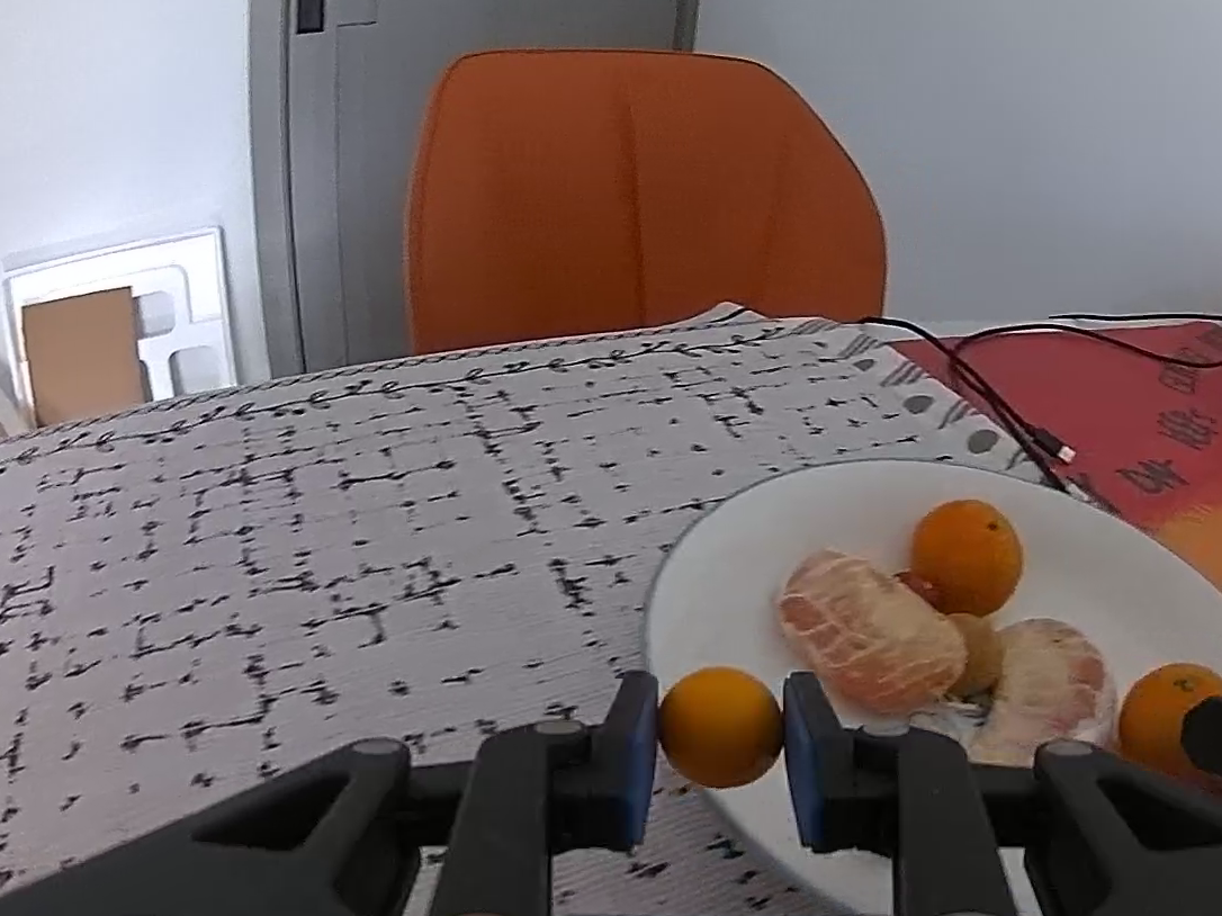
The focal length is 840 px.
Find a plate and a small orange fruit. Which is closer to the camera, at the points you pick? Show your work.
Plate: at (1099, 573), depth ≈ 29.1 cm
Small orange fruit: at (718, 719), depth ≈ 13.2 cm
Depths: 13.2 < 29.1
Answer: small orange fruit
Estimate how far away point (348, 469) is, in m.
0.33
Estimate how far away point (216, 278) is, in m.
1.32
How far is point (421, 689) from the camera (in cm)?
23.7
